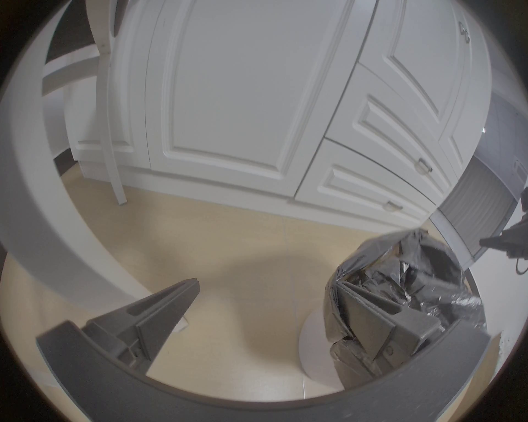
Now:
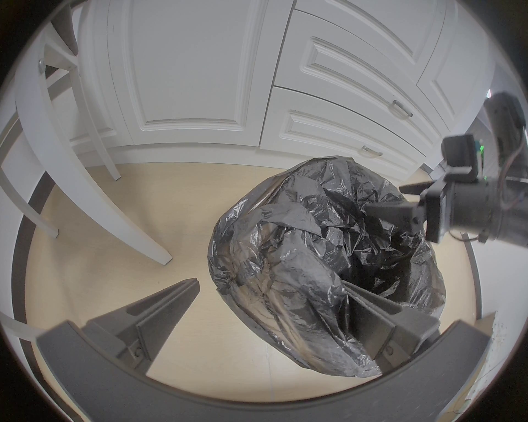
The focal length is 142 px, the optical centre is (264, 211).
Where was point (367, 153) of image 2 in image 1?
[390, 208]
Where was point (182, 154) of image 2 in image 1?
[205, 192]
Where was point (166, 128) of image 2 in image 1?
[195, 160]
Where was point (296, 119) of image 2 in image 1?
[336, 173]
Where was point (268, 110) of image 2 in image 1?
[313, 162]
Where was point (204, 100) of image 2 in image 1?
[249, 138]
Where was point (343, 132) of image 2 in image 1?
[374, 188]
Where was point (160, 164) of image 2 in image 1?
[177, 199]
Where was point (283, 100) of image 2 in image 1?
[330, 154]
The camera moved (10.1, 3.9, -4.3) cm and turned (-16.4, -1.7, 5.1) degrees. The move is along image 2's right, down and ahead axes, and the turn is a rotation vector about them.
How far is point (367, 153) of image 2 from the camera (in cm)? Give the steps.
In image 1: (390, 208)
Lens distortion: too large to triangulate
Depth by eye ≈ 43.5 cm
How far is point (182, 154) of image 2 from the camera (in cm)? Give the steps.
In image 1: (205, 192)
Lens distortion: too large to triangulate
Depth by eye ≈ 40.6 cm
